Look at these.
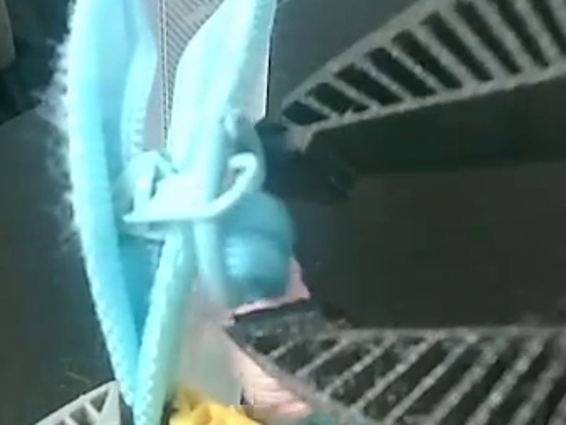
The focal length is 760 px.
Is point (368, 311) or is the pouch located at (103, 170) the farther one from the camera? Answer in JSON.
{"estimate": "point (368, 311)"}
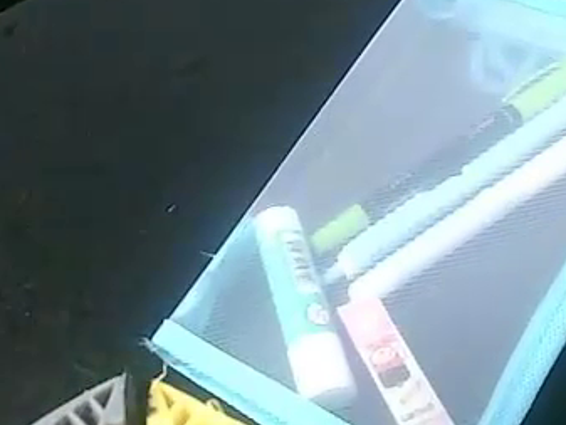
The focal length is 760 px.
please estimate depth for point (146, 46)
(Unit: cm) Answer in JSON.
{"estimate_cm": 43.0}
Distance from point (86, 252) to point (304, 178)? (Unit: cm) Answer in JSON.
{"estimate_cm": 10.7}
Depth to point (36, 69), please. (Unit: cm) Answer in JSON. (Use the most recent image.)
{"estimate_cm": 44.0}
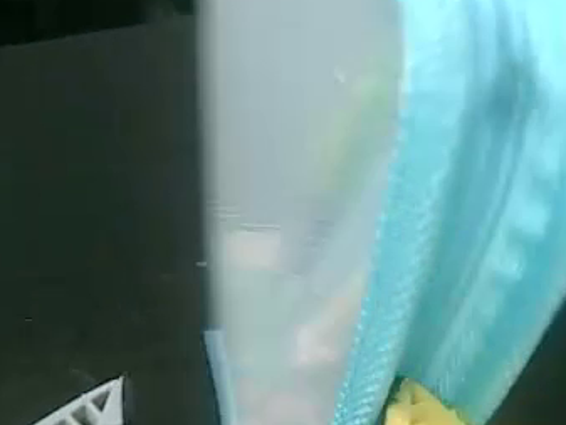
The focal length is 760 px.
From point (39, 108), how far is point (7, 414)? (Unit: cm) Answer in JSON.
{"estimate_cm": 20.2}
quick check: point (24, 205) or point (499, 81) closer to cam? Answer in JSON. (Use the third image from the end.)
{"estimate": "point (499, 81)"}
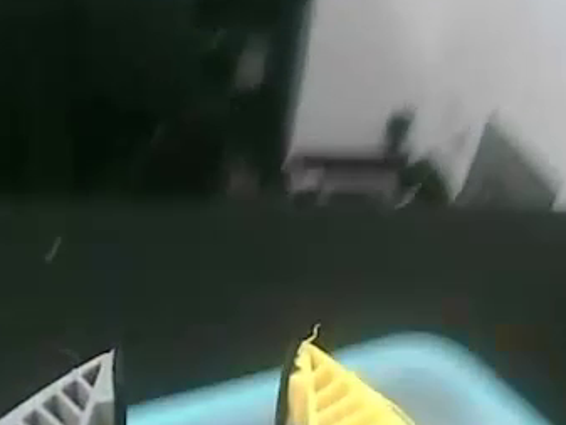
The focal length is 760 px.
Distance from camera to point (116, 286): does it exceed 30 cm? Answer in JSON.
{"estimate": true}
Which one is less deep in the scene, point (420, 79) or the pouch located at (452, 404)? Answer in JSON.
{"estimate": "pouch located at (452, 404)"}
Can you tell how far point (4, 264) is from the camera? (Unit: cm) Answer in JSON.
{"estimate_cm": 40.9}
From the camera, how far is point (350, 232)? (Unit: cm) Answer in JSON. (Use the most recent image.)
{"estimate_cm": 47.5}
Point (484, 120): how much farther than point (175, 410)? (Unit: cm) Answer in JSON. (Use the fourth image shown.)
{"estimate_cm": 123.7}
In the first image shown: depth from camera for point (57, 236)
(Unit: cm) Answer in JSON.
{"estimate_cm": 40.3}
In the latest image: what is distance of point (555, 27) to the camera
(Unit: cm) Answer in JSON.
{"estimate_cm": 135.2}
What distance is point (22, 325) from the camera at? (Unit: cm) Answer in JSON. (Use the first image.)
{"estimate_cm": 36.7}
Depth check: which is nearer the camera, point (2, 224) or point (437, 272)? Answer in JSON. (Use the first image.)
{"estimate": "point (437, 272)"}
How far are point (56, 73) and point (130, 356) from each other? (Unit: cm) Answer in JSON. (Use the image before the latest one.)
{"estimate_cm": 21.9}
